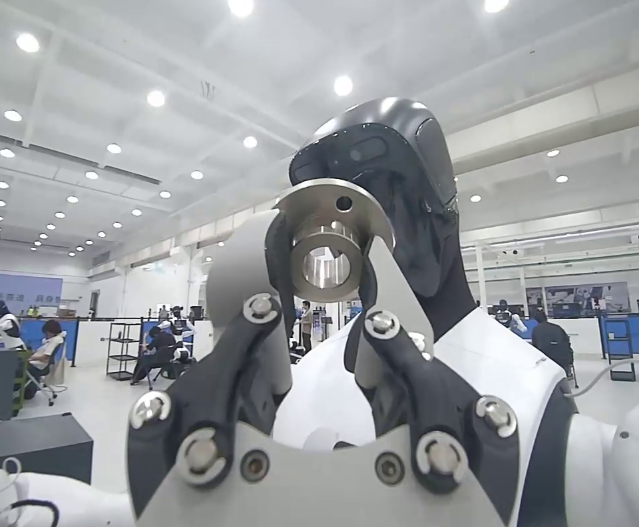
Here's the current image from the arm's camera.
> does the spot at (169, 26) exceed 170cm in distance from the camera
Yes.
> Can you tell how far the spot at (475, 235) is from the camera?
727cm.
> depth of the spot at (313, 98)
537cm.
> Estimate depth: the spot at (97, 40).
417cm.
